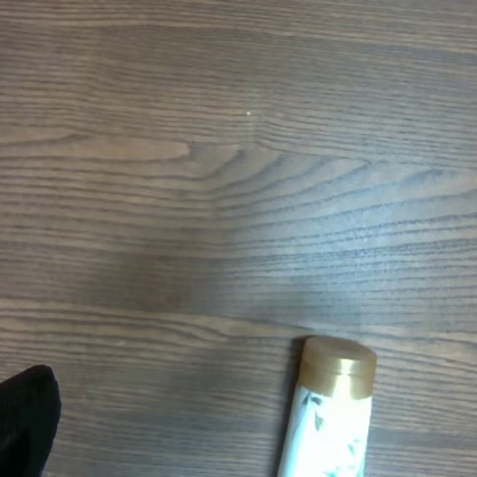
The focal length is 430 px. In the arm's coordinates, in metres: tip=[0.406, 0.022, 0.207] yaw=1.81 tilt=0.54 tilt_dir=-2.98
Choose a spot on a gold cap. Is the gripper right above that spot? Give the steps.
Gold cap: at (337, 362)
Where the gripper would land: (263, 312)
Offset right in the image ≈ 0.044 m
Offset up in the image ≈ -0.027 m
Image right, in the arm's axes = (cos(yaw), sin(yaw)) = (cos(1.81), sin(1.81)) = (-0.237, 0.972)
Image up, in the arm's axes = (-sin(yaw), cos(yaw)) = (-0.972, -0.237)
Move = offset right · image right + offset up · image up = 0.044 · (-0.237, 0.972) + (-0.027) · (-0.972, -0.237) = (0.016, 0.049) m
New position = tip + move = (0.406, 0.022) + (0.016, 0.049) = (0.422, 0.071) m
Distance to move = √(0.016² + 0.049²) = 0.052 m
Lined up (within 0.02 m)? 0.052 ≥ 0.02, so no
